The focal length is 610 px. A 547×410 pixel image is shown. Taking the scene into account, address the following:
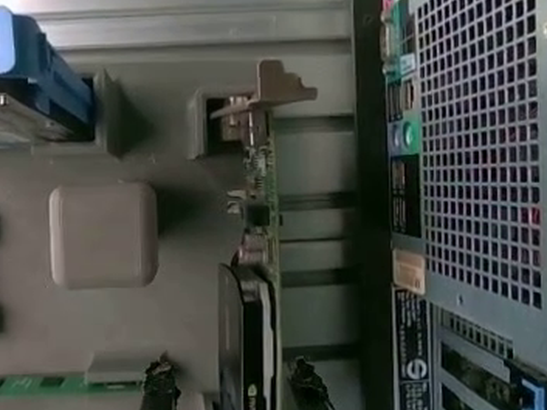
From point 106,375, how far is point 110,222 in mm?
144

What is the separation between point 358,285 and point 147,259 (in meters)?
0.172

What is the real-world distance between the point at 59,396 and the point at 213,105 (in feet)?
0.501

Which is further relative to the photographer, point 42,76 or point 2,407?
point 2,407

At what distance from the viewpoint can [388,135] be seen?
0.993 feet

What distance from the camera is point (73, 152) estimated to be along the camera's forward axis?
0.264 metres

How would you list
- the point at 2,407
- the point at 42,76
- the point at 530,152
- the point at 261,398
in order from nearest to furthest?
the point at 42,76, the point at 530,152, the point at 261,398, the point at 2,407

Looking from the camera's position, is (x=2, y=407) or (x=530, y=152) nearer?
(x=530, y=152)

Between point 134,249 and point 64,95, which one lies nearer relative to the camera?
point 134,249

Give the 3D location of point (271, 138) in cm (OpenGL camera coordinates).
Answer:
(-0.1, 2.5, -23.4)

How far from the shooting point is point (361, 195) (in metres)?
0.308

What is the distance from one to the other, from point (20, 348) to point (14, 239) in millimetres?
56

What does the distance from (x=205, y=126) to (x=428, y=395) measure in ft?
0.571

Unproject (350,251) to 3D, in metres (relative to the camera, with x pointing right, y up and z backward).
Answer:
(0.039, -0.024, -0.323)

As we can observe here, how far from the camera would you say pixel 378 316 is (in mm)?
312

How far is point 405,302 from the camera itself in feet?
1.016

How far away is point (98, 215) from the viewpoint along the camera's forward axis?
0.539ft

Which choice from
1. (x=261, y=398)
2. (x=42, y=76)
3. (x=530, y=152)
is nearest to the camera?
(x=42, y=76)

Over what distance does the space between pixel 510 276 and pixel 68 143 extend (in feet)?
0.596

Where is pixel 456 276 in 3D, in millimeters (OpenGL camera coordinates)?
(69, -27, -241)

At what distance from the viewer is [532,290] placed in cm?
19.0

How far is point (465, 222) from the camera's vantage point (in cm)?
23.2

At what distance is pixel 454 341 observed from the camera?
293mm
